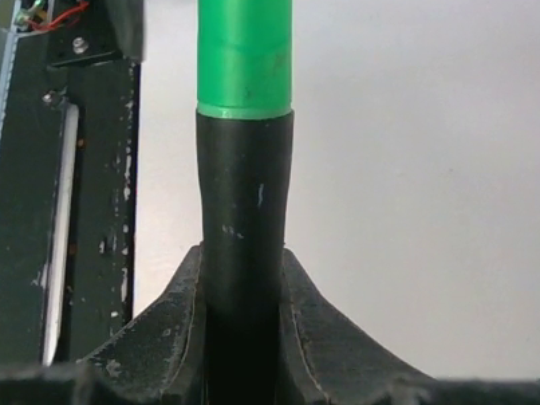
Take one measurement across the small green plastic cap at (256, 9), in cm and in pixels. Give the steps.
True size ≈ 1.5 cm
Opposite edges: (198, 9), (291, 9)
Size in pixels = 291 - 198 = 93 px
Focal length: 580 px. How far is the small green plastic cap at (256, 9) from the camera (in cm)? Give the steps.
Distance from the camera = focal length · true size / size in pixels = 580 · 1.5 / 93 = 9.4 cm
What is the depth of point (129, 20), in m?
0.19
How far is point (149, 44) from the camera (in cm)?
51.0
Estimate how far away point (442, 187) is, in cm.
39.6
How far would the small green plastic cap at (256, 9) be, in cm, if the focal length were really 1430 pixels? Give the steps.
Distance from the camera = focal length · true size / size in pixels = 1430 · 1.5 / 93 = 23.1 cm
